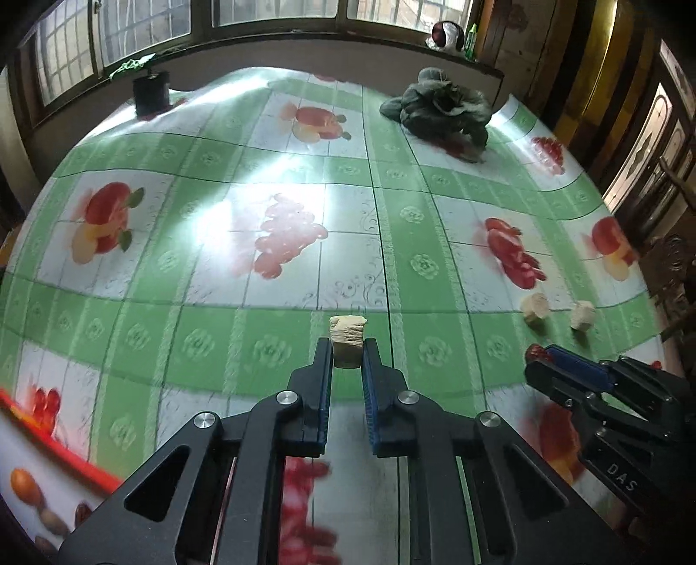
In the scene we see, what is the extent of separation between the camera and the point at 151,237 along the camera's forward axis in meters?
0.191

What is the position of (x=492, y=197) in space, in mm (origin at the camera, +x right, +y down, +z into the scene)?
(179, -106, 278)

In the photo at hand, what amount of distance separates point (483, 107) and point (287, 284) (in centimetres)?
40.7

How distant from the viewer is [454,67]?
0.840 meters

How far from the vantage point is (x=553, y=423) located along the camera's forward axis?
13.5 centimetres

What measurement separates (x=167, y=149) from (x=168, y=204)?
79 mm

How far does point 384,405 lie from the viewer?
0.079 metres

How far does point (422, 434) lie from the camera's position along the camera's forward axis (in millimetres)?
64

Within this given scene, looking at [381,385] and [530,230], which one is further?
[530,230]

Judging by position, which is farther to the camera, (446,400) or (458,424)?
(446,400)

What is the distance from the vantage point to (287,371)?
0.148 metres

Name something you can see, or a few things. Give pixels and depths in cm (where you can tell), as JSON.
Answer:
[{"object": "red-rimmed white tray", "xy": [61, 458]}, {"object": "pale beige fruit chunk", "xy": [347, 340], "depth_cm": 11.5}, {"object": "dark leafy vegetable", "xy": [444, 109], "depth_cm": 31.1}, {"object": "green checked tablecloth", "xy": [270, 191], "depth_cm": 23.4}, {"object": "orange fruit", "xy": [24, 485]}, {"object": "small black pot", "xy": [150, 91]}]

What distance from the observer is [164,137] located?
22.1 cm

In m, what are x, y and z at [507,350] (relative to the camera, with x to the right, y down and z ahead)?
(0.119, 0.049, 0.167)

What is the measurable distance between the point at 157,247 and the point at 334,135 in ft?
0.816

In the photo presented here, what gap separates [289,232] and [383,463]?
0.576ft

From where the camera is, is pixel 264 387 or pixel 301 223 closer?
pixel 264 387

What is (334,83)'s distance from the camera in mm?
371
